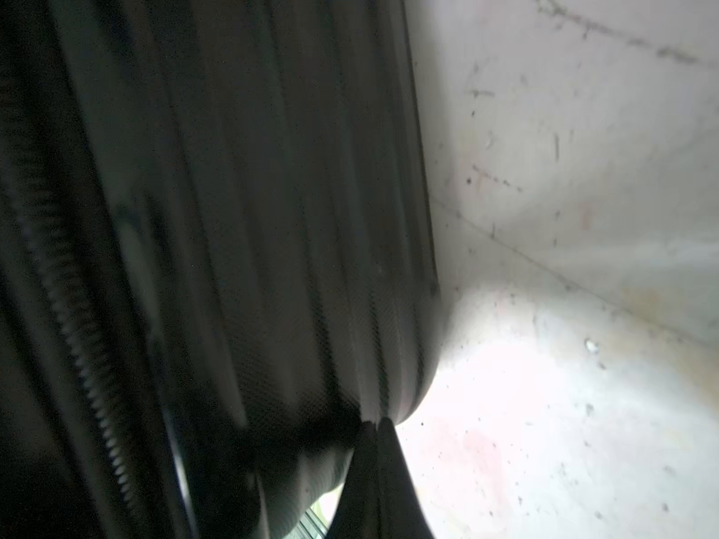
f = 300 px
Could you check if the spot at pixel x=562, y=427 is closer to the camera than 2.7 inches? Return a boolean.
false
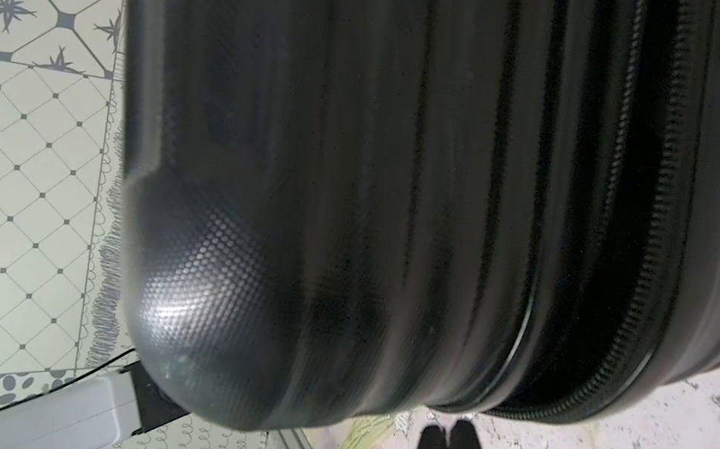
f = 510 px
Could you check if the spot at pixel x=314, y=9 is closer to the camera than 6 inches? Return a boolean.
true
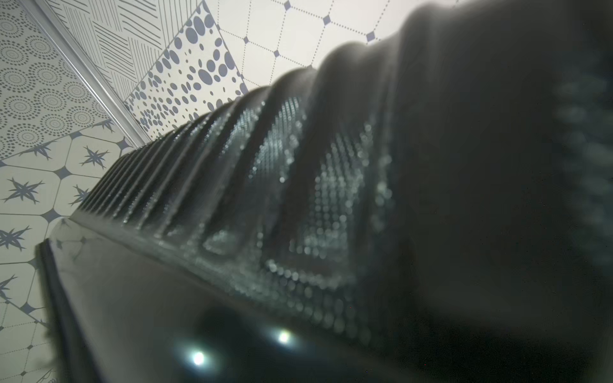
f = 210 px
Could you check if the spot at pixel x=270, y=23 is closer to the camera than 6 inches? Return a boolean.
false
